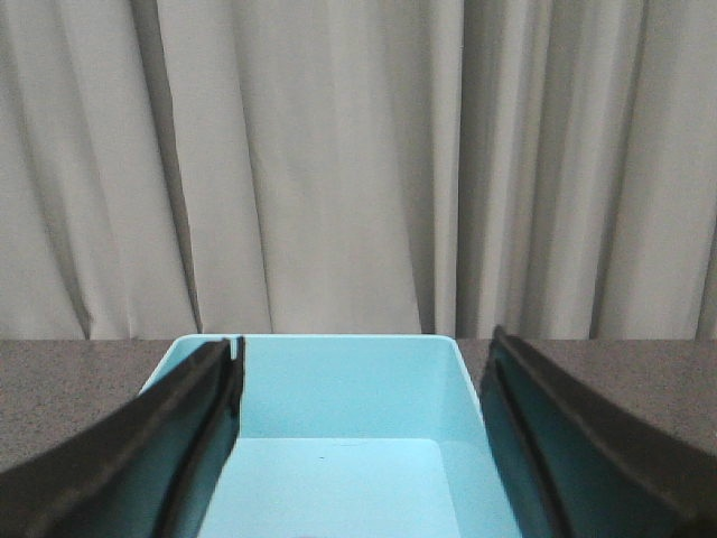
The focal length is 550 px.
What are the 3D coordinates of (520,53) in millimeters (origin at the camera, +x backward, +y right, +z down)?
(-601, 175, -207)

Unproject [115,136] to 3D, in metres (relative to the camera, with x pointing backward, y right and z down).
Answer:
(-0.605, -0.266, -0.118)

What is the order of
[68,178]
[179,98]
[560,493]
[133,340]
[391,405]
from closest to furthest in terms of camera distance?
[560,493], [391,405], [179,98], [68,178], [133,340]

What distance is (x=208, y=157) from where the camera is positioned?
61.4cm

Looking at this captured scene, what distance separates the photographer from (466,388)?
0.409 m

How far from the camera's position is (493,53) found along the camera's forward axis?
617 mm

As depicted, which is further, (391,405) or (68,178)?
(68,178)

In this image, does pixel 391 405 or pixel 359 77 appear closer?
pixel 391 405

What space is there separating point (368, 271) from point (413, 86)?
0.735 ft

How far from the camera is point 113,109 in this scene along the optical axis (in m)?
0.595

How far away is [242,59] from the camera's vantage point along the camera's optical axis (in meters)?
0.608

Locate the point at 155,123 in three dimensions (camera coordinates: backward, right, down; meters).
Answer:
(-0.625, -0.231, -0.136)

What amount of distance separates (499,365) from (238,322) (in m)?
0.614

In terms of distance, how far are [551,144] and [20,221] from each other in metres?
0.632

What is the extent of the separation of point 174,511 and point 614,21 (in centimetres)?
64.5

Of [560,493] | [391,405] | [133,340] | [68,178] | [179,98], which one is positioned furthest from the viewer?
[133,340]

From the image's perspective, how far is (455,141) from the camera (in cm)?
62.9

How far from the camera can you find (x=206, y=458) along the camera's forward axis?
0.314ft

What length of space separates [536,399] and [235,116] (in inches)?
22.48

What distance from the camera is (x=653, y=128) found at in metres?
0.639

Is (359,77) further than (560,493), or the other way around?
(359,77)

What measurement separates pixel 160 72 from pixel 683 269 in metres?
0.654

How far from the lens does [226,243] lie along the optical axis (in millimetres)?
646
